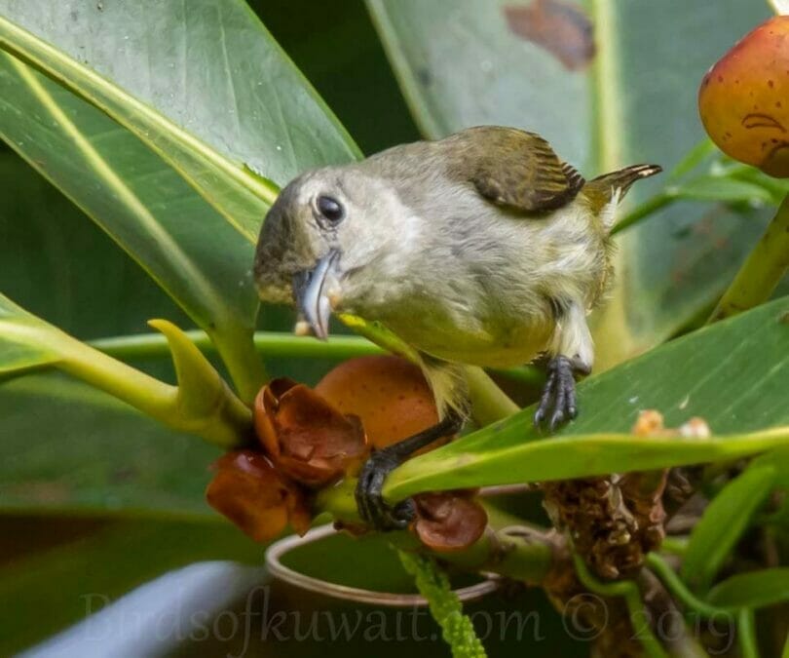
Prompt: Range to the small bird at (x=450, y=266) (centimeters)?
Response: 30.7 centimeters.

